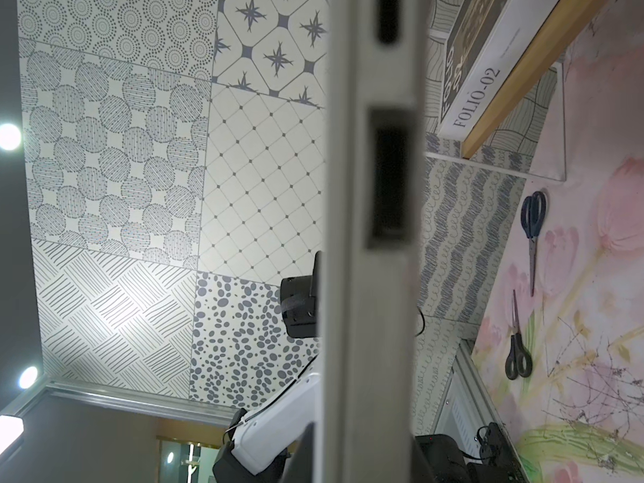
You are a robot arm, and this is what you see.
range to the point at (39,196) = 762 millimetres
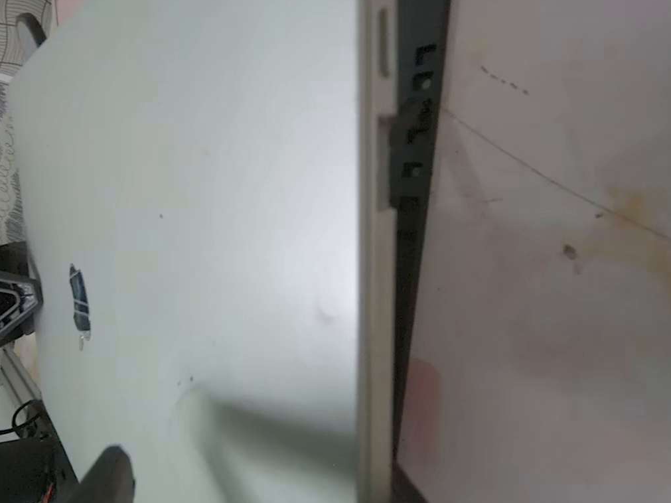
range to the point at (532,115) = 177 millimetres
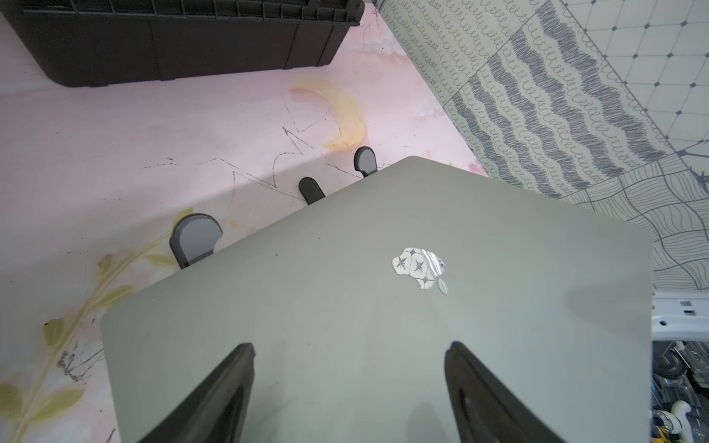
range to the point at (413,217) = 202 millimetres
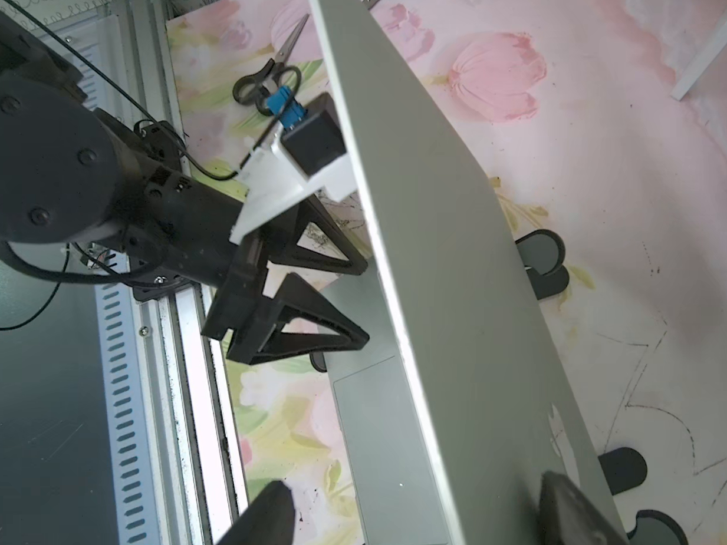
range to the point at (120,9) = 584 millimetres
